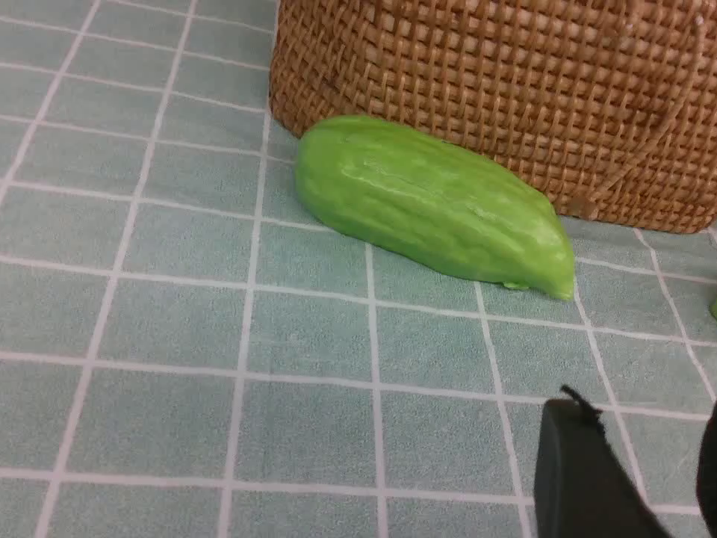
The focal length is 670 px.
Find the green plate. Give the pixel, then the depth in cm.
I can't spot any green plate.
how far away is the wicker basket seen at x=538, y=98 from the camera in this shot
I'd estimate 27.7 centimetres.
